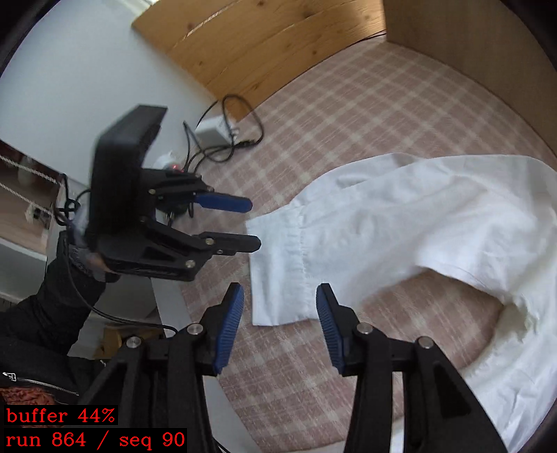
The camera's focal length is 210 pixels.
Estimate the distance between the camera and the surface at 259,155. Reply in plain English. 324 mm, roughly.
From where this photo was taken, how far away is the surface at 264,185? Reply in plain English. The surface at 264,185 sits about 298 mm away.
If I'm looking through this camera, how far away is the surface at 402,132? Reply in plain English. About 221 mm from the camera.
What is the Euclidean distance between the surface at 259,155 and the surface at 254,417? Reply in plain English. Straight line: 373 mm.
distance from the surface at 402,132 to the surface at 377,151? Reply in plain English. About 47 mm apart.
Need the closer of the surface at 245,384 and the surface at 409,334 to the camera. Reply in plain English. The surface at 409,334 is closest.
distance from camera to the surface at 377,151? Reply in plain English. Somewhere near 233 mm.
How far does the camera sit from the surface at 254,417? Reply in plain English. Estimated at 192 mm.
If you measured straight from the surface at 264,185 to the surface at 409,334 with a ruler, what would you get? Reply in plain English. They're about 259 mm apart.
